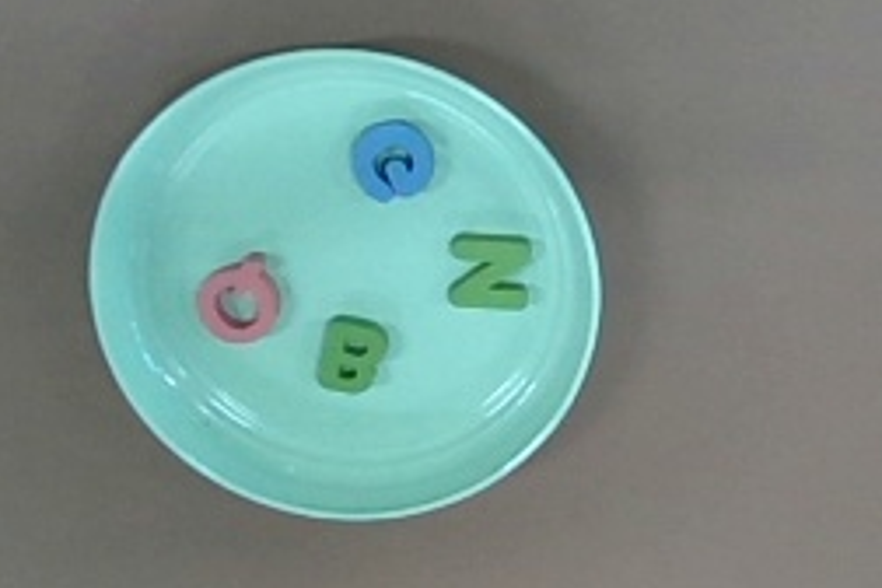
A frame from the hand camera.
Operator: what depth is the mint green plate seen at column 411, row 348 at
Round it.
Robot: 0.56 m
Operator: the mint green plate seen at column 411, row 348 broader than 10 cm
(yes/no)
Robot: yes
